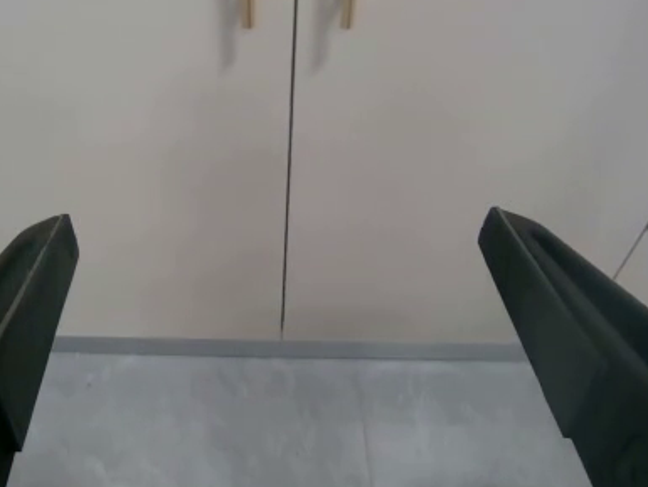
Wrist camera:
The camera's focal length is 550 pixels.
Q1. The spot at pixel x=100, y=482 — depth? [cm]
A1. 65.7 cm

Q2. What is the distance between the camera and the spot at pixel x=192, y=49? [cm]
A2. 45.2 cm

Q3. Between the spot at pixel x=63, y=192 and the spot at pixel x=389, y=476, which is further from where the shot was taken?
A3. the spot at pixel x=389, y=476

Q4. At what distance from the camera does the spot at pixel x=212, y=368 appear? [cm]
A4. 79.8 cm

